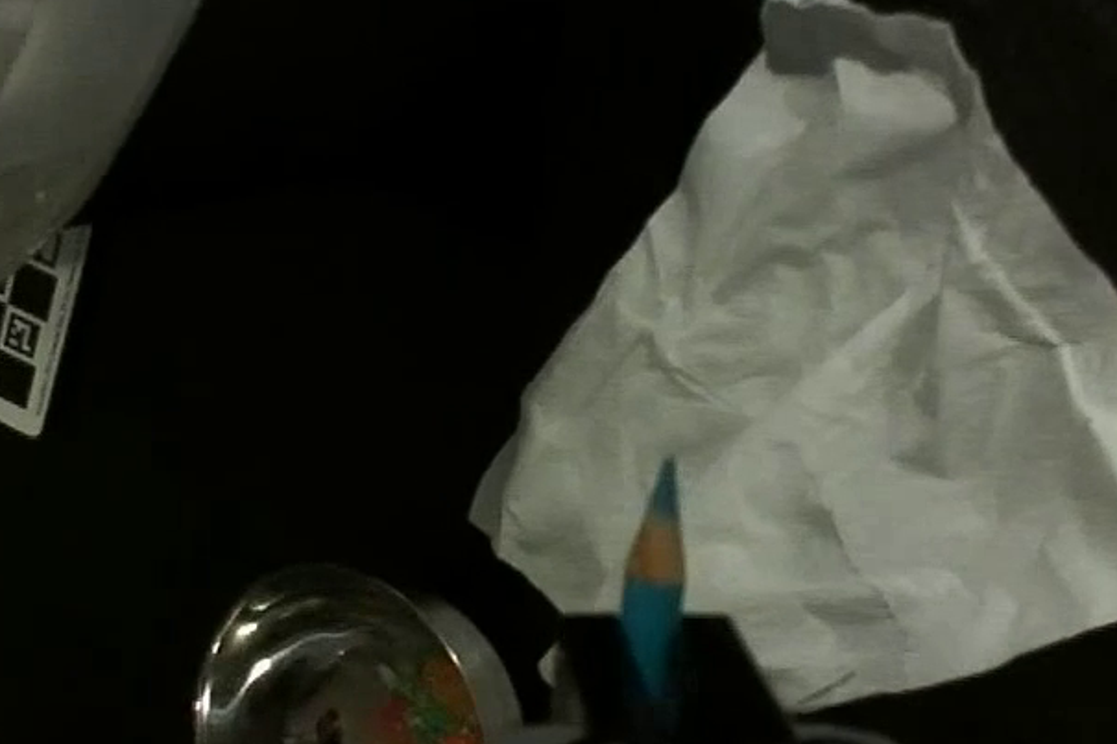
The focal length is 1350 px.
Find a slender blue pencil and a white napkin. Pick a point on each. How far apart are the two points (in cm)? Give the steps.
Slender blue pencil: pixel (654, 658), depth ≈ 15.4 cm
White napkin: pixel (859, 338), depth ≈ 35.2 cm
Difference across the image ≈ 11.3 cm
Depth difference = 35.2 - 15.4 = 19.8 cm
Distance = sqrt(difference across the image^2 + depth difference^2) = sqrt(11.3^2 + 19.8^2) = 22.8 cm
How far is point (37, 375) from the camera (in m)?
0.562
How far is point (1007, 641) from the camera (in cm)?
33.7
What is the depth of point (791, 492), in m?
0.365
